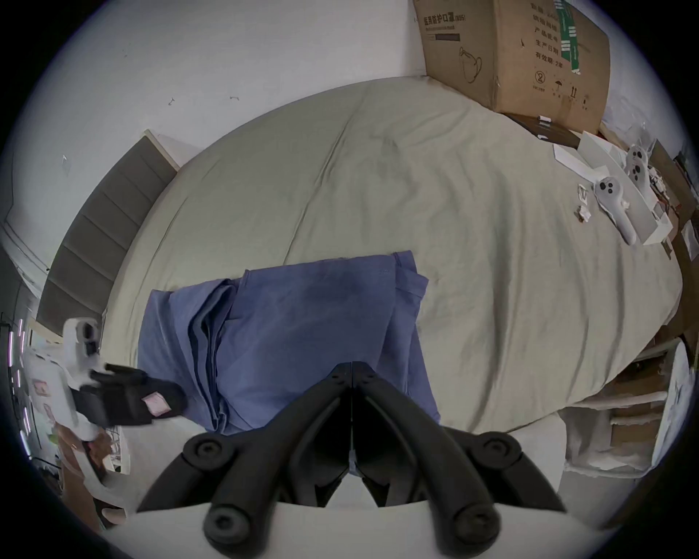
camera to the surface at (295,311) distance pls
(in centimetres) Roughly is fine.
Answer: About 18 centimetres from the camera.
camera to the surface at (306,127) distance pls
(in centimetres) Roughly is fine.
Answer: About 44 centimetres from the camera.
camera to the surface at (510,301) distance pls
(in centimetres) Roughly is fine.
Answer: About 15 centimetres from the camera.
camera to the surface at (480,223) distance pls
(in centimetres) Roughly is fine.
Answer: About 20 centimetres from the camera.
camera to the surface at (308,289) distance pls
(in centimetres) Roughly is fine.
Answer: About 19 centimetres from the camera.
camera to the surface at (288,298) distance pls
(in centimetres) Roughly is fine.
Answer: About 19 centimetres from the camera.
